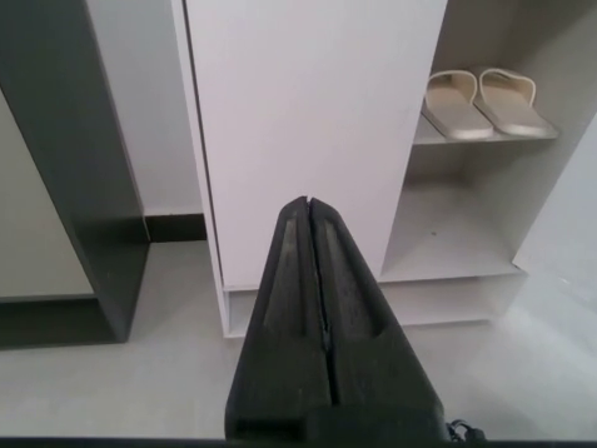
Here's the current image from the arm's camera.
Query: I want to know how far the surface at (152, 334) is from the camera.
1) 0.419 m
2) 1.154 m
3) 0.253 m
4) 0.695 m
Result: 4
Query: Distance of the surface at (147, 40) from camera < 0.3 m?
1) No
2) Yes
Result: 1
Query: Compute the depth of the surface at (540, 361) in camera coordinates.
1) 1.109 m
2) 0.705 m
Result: 2
